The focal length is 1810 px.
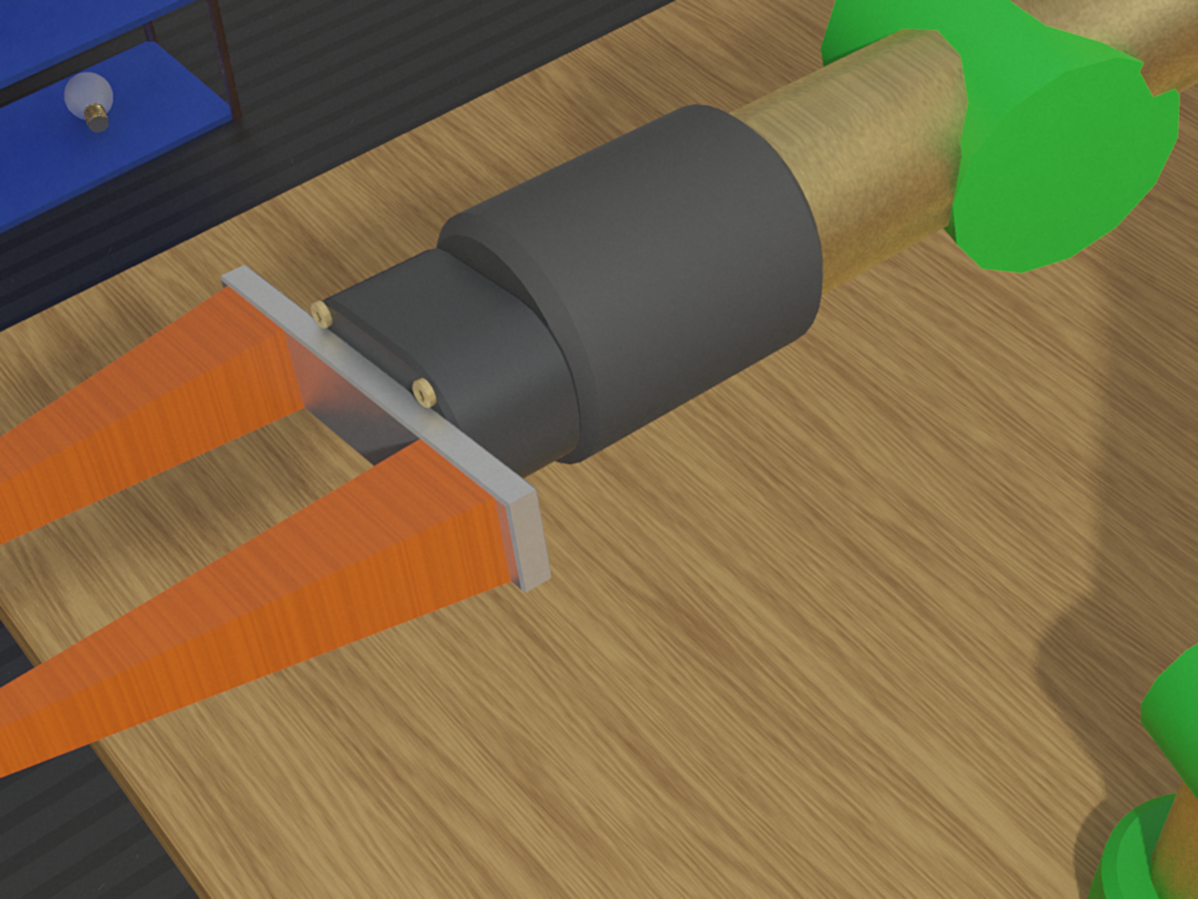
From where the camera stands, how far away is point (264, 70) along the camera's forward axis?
2.30m

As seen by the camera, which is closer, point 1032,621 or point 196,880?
point 196,880

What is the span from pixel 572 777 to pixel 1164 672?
0.22 metres

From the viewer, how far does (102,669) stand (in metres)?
0.27

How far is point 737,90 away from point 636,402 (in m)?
0.62

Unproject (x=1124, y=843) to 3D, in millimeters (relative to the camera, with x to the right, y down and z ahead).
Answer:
(170, 127, 585)

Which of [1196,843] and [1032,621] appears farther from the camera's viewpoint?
[1032,621]

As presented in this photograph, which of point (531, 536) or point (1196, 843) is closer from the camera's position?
point (531, 536)

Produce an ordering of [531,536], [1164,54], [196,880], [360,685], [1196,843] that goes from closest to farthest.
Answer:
[531,536] < [1164,54] < [1196,843] < [196,880] < [360,685]

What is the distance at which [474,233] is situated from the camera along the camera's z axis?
1.044ft

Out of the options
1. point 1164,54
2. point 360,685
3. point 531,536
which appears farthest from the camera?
point 360,685

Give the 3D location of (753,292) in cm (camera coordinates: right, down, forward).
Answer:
(2.8, -2.8, 32.7)

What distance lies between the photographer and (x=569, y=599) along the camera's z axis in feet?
2.29

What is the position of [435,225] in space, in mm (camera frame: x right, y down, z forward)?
(-76, -105, 848)

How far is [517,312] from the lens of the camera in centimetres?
30.9

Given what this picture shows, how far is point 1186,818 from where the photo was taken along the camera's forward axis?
21.25 inches

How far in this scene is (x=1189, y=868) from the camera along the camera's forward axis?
547 mm

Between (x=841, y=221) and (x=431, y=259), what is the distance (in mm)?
78

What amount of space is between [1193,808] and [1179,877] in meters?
0.03

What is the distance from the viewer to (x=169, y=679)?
0.27 meters

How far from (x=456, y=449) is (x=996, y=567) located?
0.45 metres

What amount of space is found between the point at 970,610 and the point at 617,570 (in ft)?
0.45

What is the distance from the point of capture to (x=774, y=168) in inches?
12.99
